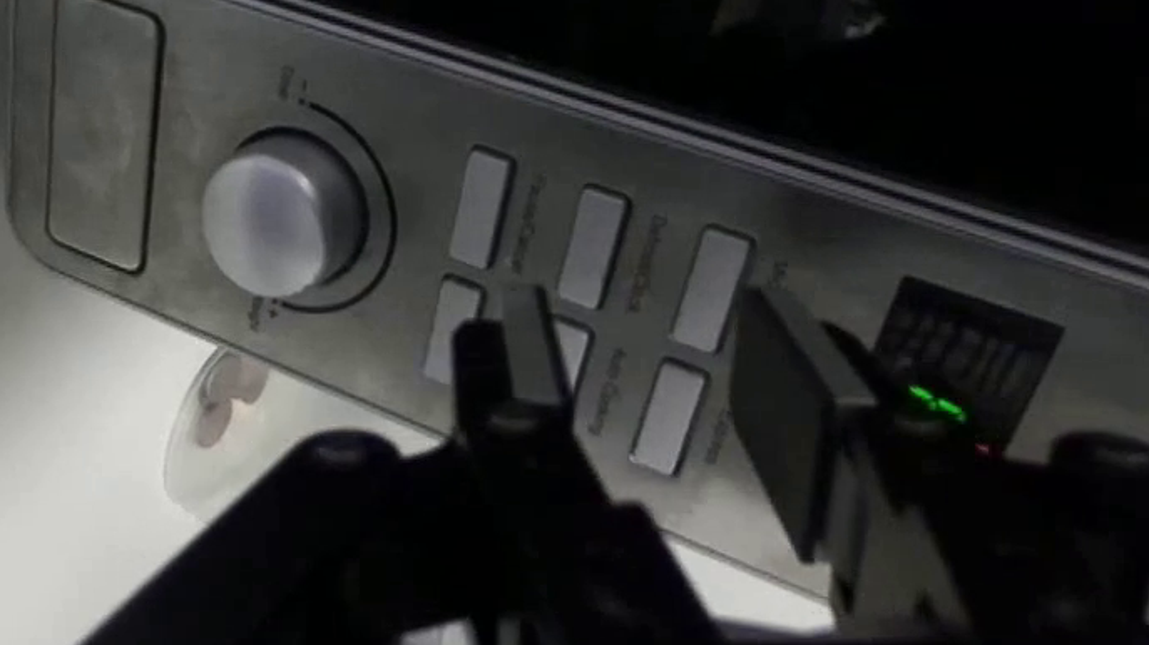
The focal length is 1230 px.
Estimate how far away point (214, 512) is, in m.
0.47
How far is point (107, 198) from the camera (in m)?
0.26
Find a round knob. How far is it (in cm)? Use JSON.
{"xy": [285, 213], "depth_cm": 22.9}
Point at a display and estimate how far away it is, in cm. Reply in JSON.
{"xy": [969, 358], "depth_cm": 19.1}
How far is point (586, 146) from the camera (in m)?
0.21
